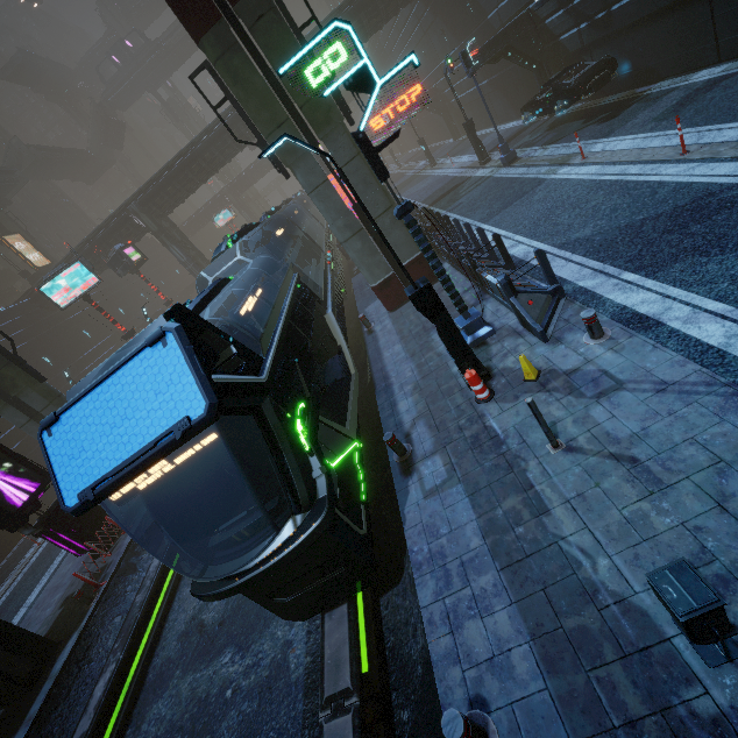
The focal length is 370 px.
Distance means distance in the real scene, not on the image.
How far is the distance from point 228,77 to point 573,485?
12.4 metres

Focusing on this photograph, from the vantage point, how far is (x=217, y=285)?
8434 millimetres

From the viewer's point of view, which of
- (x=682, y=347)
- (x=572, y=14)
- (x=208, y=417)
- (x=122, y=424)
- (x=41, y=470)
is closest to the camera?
(x=208, y=417)

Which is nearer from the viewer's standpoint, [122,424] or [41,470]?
[122,424]

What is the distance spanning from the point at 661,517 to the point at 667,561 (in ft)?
1.62

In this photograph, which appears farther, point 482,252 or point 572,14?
point 572,14

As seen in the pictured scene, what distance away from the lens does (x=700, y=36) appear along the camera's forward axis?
12.4m

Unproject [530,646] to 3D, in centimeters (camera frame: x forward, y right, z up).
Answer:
(408, 176, -303)

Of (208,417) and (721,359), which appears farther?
(721,359)

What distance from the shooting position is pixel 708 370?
201 inches

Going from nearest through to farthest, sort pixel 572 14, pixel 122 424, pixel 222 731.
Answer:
pixel 122 424 < pixel 222 731 < pixel 572 14

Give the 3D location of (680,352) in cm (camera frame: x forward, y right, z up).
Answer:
(556, 466, 25)

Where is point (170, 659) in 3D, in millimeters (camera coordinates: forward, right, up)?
(8905, -4724, -6911)

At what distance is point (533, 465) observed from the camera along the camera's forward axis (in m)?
5.65

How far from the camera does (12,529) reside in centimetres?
1155

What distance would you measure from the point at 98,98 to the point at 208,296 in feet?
322

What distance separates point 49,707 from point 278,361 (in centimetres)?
1036

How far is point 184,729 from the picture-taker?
7.27 m

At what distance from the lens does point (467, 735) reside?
3497 mm

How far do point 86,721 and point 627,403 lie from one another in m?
12.3

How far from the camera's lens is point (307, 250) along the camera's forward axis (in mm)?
17131

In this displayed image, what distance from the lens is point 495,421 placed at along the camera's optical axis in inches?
265

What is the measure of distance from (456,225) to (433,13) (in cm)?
2476
